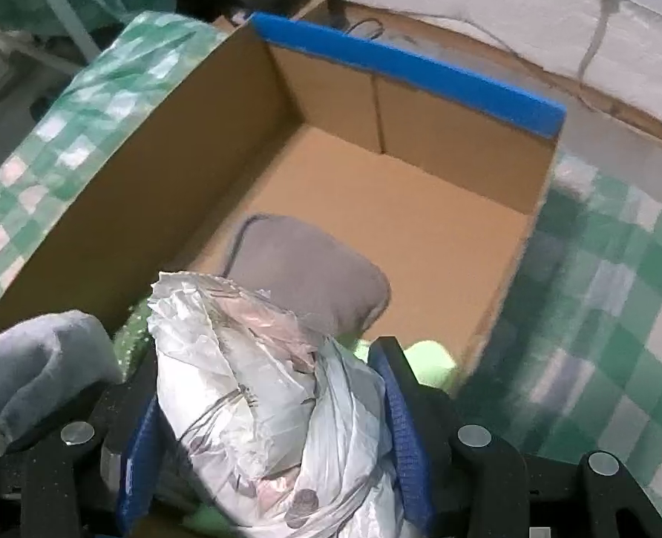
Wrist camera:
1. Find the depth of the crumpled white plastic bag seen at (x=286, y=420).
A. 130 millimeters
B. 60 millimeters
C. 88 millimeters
C
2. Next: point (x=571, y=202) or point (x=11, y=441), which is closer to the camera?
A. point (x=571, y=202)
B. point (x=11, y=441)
B
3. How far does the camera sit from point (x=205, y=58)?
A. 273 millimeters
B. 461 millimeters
A
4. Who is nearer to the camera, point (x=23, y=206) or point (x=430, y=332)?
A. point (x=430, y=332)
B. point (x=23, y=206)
A
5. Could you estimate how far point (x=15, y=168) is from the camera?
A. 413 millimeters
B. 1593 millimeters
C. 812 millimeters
A
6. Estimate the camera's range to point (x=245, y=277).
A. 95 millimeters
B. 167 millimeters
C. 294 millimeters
C
